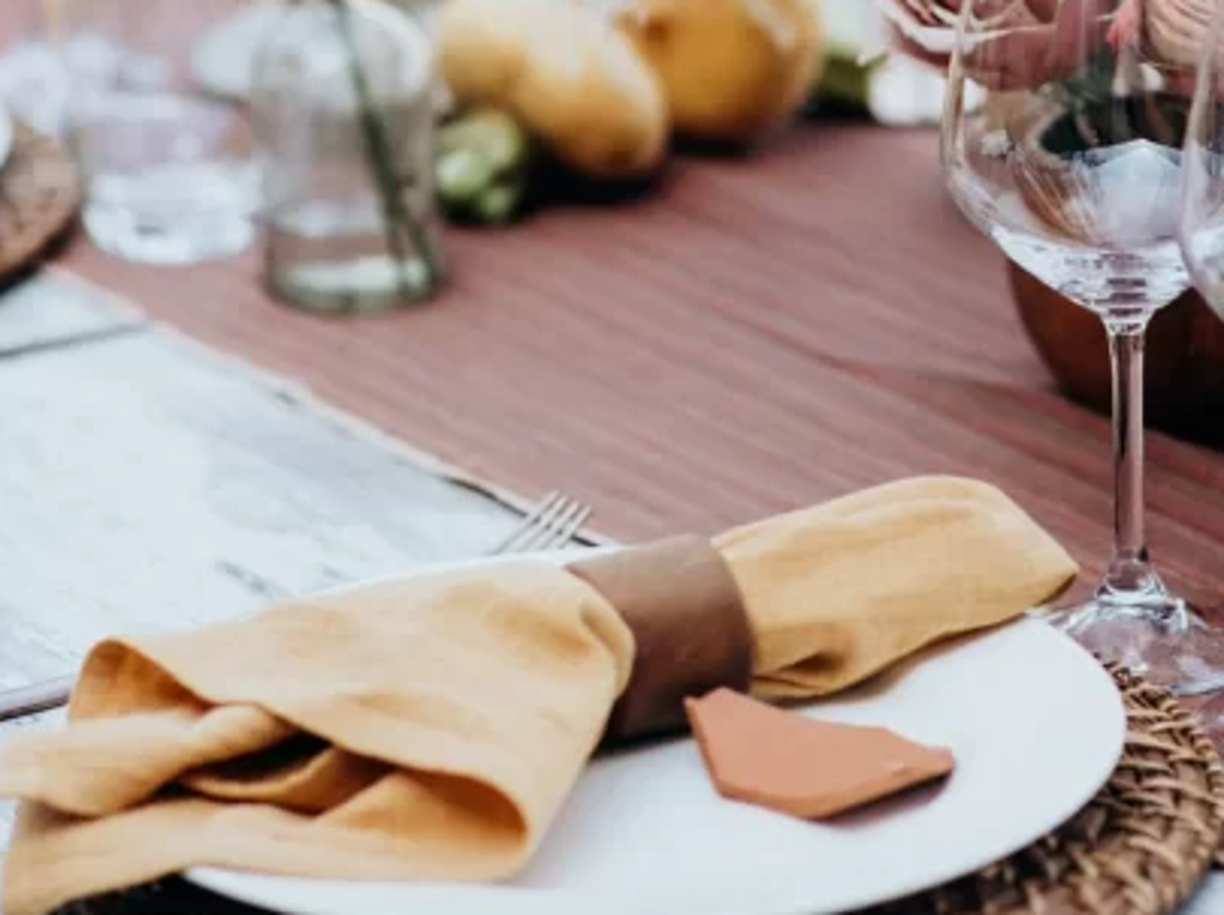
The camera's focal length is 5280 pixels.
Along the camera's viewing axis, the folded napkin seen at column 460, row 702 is 1.3 metres out.
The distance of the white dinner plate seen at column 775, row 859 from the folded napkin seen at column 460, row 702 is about 0.1 metres.
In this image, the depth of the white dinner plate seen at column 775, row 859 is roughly 1.3 metres.
